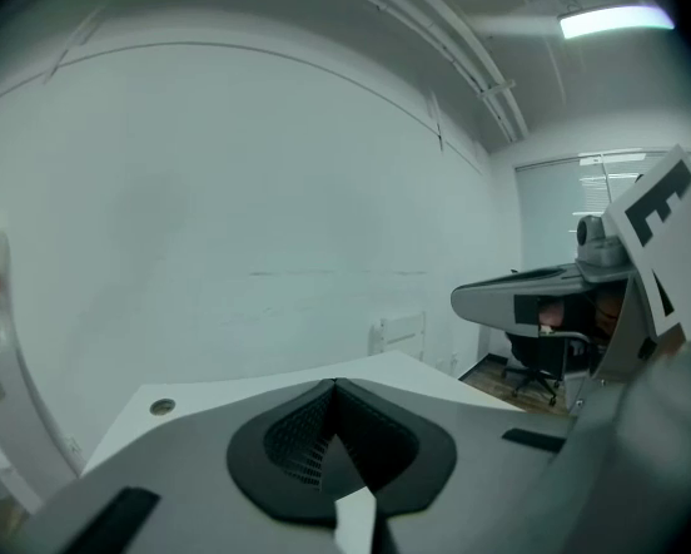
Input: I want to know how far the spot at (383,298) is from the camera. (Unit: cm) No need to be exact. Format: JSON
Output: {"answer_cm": 94}
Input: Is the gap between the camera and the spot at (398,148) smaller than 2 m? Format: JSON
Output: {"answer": true}
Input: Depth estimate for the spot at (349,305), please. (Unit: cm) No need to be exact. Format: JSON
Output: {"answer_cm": 83}
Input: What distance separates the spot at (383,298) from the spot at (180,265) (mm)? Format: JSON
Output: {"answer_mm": 865}
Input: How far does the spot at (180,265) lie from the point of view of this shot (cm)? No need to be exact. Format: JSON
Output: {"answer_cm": 47}
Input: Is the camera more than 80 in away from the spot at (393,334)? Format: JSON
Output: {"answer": false}
